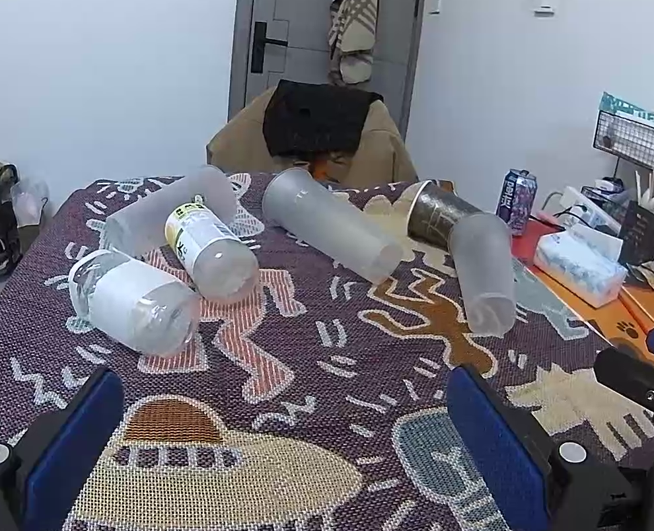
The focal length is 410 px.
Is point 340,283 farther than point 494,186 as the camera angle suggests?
No

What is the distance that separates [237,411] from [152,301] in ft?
0.34

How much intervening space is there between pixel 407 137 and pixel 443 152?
345mm

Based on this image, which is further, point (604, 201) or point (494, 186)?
point (494, 186)

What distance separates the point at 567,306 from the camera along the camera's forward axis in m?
0.49

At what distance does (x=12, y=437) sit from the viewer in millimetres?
193

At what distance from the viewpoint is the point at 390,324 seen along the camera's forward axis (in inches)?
15.78

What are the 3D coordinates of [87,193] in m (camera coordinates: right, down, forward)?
(-0.346, -0.105, 0.511)

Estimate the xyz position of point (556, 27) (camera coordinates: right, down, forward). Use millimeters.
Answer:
(763, -746, 986)

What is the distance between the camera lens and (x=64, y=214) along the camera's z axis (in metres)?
0.46

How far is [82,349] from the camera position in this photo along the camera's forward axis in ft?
0.96

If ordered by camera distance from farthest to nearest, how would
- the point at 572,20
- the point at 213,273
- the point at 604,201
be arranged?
the point at 572,20, the point at 604,201, the point at 213,273

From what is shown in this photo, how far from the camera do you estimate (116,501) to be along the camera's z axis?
18.8cm

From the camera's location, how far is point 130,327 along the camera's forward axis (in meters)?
0.28

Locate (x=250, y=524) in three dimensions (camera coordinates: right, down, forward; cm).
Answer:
(-4.0, 15.1, 19.9)

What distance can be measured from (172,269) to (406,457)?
314 millimetres

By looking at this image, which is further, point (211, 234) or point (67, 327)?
point (211, 234)

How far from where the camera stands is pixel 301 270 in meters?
0.47

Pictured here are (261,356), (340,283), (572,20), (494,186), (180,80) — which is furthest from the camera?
(180,80)

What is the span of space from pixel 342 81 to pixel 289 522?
176.6 centimetres

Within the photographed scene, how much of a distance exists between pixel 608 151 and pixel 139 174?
181.3 cm

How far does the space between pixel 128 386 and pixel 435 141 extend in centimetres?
176.1

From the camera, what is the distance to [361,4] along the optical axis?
148.8 centimetres
